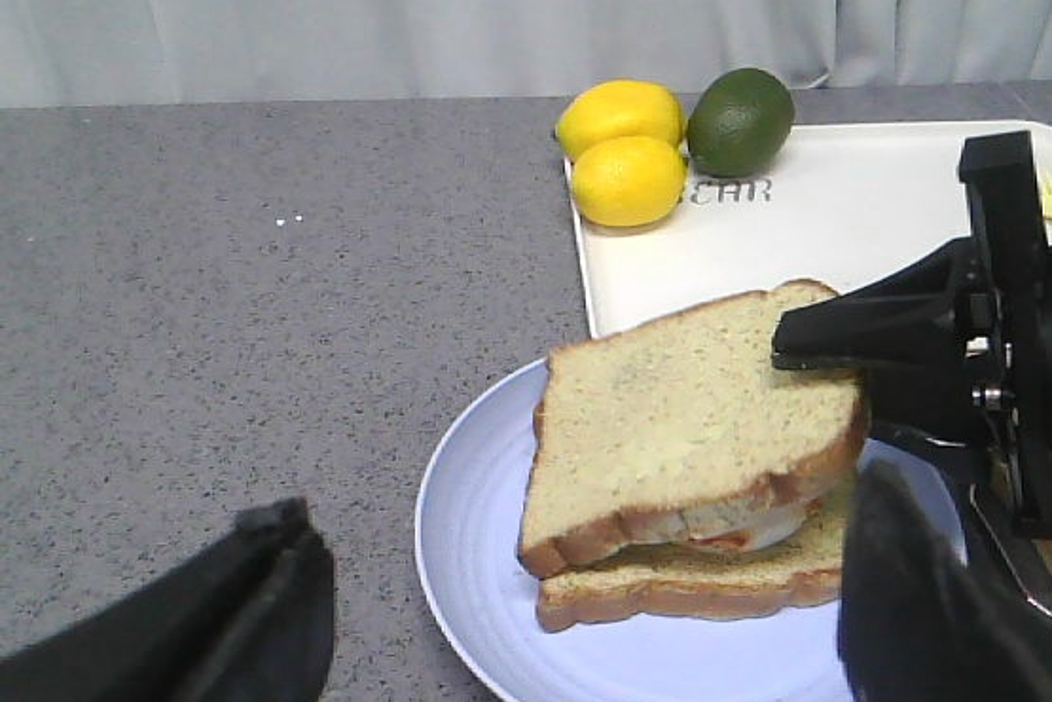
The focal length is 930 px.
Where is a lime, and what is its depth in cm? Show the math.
Pixel: (740, 118)
Edges: (713, 177), (765, 73)
Span in the image = sqrt((765 - 713)^2 + (177 - 73)^2) = 116 px
Actual span: about 7.6 cm
Distance from the camera = focal length * actual span / span in the image = 930 * 7.6 / 116 = 60.9 cm
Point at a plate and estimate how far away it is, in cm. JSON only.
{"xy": [626, 685], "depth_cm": 35.3}
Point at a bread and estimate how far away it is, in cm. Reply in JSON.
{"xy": [683, 418], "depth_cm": 36.6}
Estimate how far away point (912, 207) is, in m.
0.63
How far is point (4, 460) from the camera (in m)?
0.44
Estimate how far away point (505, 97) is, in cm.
75.4
